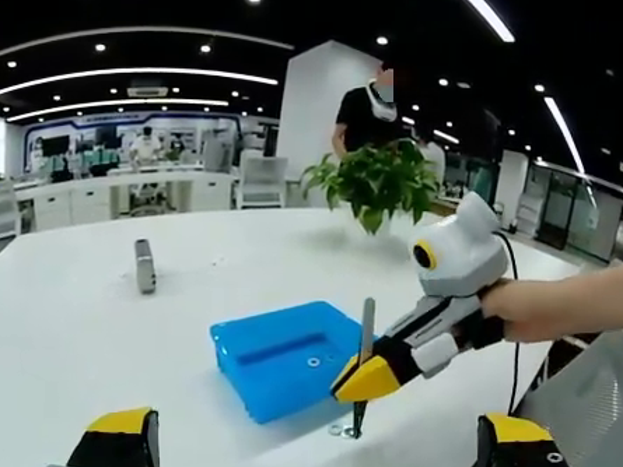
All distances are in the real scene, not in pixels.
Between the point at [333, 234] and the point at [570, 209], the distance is 5557 millimetres.
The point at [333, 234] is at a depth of 987 millimetres.
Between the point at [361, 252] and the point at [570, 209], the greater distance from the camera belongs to the point at [570, 209].
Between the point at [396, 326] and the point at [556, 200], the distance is 6004 millimetres.
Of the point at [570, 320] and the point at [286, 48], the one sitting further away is the point at [286, 48].
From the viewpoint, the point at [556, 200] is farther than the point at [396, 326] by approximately 3890 millimetres.
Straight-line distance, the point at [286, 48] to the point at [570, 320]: 4096 millimetres.
